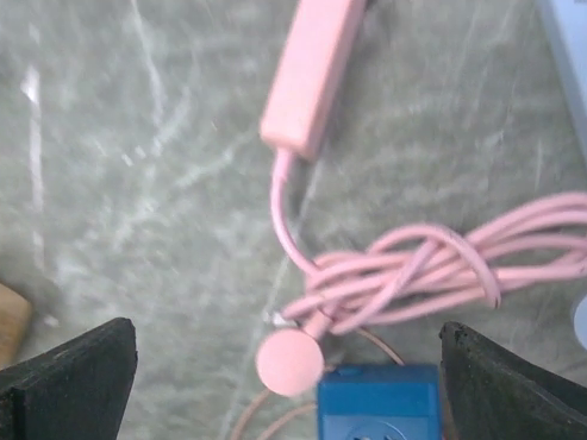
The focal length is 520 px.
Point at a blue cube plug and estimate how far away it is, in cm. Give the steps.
Location: (379, 400)
Edges: (318, 439), (440, 435)
Size in pixels = sqrt((440 - 318)^2 + (439 - 435)^2) = 122 px
True size ≈ 5.8 cm
Depth = focal length * true size / size in pixels = 520 * 5.8 / 122 = 24.7 cm
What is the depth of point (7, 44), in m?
0.362
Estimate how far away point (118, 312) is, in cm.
34.2
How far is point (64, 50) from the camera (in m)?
0.353
